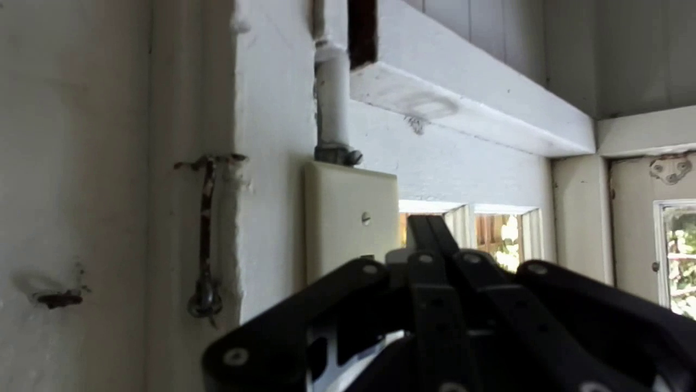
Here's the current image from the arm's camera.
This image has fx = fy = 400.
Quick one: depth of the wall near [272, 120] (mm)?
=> approx. 173 mm
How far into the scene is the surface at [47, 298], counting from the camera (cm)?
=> approx. 16.0 cm
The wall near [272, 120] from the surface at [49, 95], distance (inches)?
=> approx. 3.6 in
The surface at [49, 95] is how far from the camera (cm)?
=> approx. 16.7 cm
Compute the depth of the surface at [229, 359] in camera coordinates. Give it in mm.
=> approx. 84 mm
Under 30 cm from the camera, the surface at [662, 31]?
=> no
